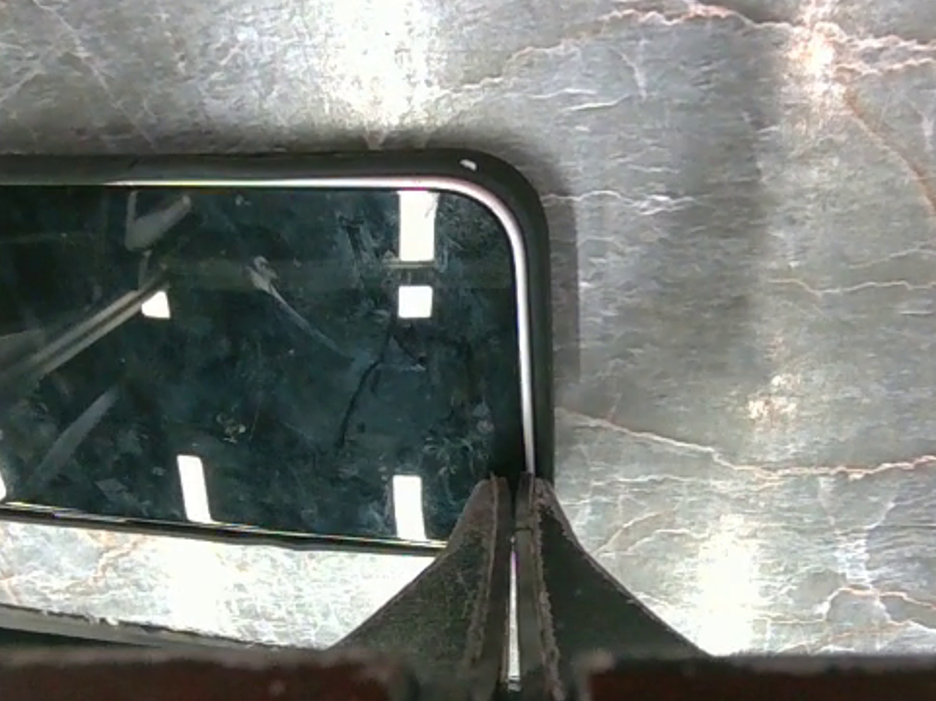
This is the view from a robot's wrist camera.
Compute the distance along the gripper's forward axis from the finger tips to the phone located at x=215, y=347.
0.020 meters.

need to line the fingers up with the phone, which way, left or right?
Left.

